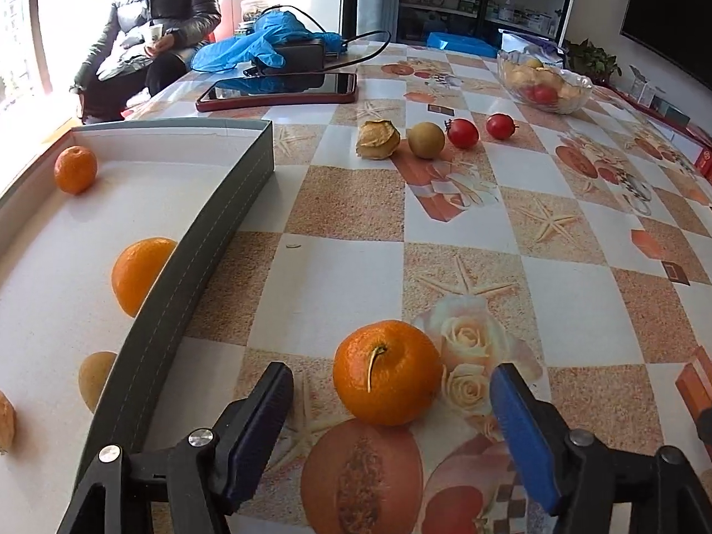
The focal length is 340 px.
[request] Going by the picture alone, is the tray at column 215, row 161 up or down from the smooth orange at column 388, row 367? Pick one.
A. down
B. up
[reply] B
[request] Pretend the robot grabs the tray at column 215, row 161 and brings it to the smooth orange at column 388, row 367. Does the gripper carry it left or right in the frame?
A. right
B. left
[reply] A
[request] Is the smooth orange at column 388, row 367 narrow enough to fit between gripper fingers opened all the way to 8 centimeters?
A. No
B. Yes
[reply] B
